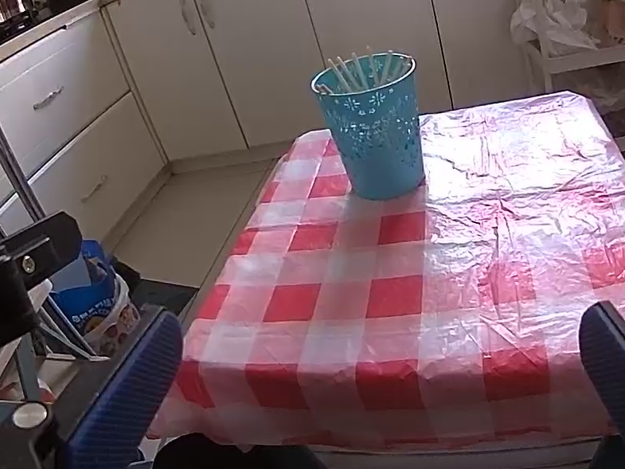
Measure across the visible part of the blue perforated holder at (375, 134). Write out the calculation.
Physical size ≈ 19.4 cm
Opposite edges: (357, 59), (406, 193)
Size in the image = √((406 - 357)² + (193 - 59)²) = 143 px
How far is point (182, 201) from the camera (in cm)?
167.7
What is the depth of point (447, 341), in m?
0.419
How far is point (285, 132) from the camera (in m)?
1.698
